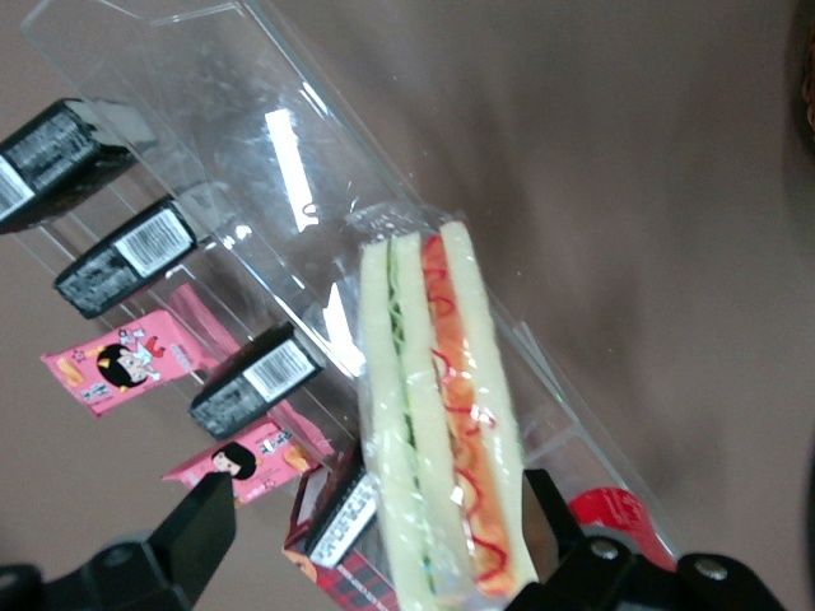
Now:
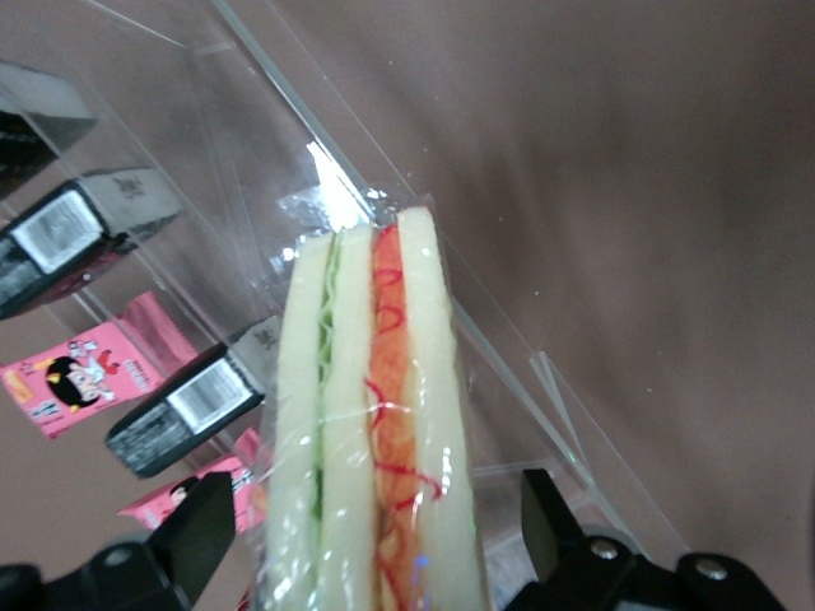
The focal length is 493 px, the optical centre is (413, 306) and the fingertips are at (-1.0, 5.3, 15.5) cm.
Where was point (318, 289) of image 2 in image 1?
[385, 285]
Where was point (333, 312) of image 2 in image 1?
[399, 303]
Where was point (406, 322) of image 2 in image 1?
[457, 309]
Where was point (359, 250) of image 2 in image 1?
[411, 254]
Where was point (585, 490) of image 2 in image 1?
[572, 426]
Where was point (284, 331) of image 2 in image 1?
[364, 318]
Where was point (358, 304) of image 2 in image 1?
[417, 296]
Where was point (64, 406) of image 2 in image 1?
[113, 387]
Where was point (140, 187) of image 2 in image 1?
[208, 200]
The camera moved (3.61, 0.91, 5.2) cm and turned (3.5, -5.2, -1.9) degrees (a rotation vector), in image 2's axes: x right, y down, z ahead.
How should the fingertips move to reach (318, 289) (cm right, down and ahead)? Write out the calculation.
In image 1: (385, 285)
Lens distortion: small
Without the rotation = (385, 285) rotated by (-3.5, 5.2, 1.9) degrees = (430, 315)
Shift in x = 430 - 318 = 112 px
Pixels from centre = 430 - 413 = 17 px
Depth = (focal length * move right - pixels from centre * move ahead) / shift = (493 * 3.61 - 17 * 5.2) / 112 = (1779.73 - 88.4) / 112 = 1691.33 / 112 = 15.1 cm
Right of the camera = (x - centre x) * depth / focal length = (318 - 413) * 15.1 / 493 = -2.9 cm
Down from the camera = (y - centre y) * depth / focal length = (289 - 306) * 15.1 / 493 = -0.5 cm
From the fingertips = (right, down, depth) - fingertips = (-2.9, -0.5, 15.1) - (-1.0, 5.3, 15.5) = (-1.9, -5.8, -0.4) cm
Would closing now pinch that exact spot? no
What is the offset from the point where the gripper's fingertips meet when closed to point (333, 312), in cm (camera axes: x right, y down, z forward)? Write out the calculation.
In image 1: (399, 303)
Lens distortion: small
Without the rotation = (399, 303) rotated by (-3.5, 5.2, 1.9) degrees = (443, 333)
Shift in x = 443 - 333 = 110 px
Pixels from centre = 443 - 413 = 30 px
Depth = (focal length * move right - pixels from centre * move ahead) / shift = (493 * 3.61 - 30 * 5.2) / 110 = (1779.73 - 156) / 110 = 1623.73 / 110 = 14.8 cm
Right of the camera = (x - centre x) * depth / focal length = (333 - 413) * 14.8 / 493 = -2.4 cm
Down from the camera = (y - centre y) * depth / focal length = (312 - 306) * 14.8 / 493 = 0.2 cm
From the fingertips = (right, down, depth) - fingertips = (-2.4, 0.2, 14.8) - (-1.0, 5.3, 15.5) = (-1.4, -5.1, -0.7) cm
Would closing now pinch that exact spot? no
